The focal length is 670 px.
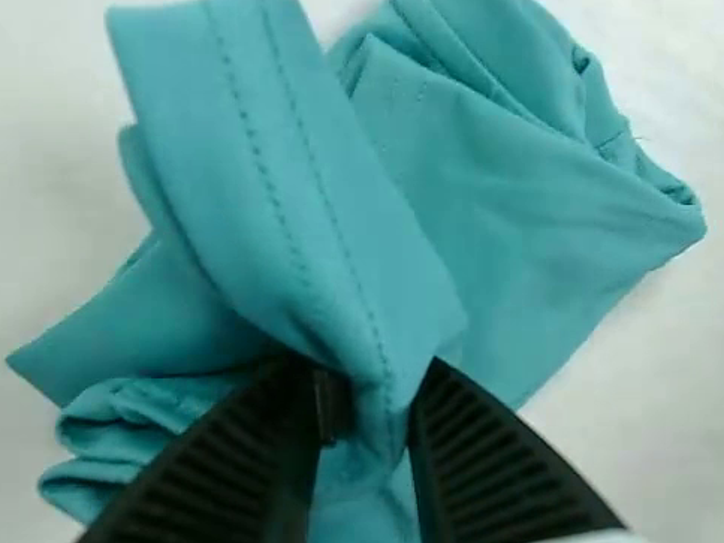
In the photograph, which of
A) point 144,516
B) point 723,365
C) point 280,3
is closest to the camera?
point 144,516

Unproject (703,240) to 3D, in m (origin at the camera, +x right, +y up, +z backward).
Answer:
(0.107, 0.010, -0.206)

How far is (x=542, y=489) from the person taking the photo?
89 millimetres

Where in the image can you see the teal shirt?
(537, 201)

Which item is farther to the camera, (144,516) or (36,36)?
(36,36)

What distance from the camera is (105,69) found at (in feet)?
0.69

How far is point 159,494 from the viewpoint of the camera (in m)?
0.09

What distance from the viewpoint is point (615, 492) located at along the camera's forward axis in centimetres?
21.6

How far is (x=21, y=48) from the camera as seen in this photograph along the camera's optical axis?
0.21 metres

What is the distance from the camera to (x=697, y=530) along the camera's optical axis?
216 millimetres

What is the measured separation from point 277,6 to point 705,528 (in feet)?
0.67

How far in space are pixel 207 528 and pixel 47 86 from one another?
0.17m

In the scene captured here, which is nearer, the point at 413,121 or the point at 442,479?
the point at 442,479

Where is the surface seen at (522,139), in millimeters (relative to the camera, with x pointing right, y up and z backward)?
(41, 34, -170)

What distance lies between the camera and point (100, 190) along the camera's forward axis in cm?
21.6

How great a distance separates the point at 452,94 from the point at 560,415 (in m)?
0.11

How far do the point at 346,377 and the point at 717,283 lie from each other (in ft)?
0.48

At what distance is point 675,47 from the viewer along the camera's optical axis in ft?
0.66
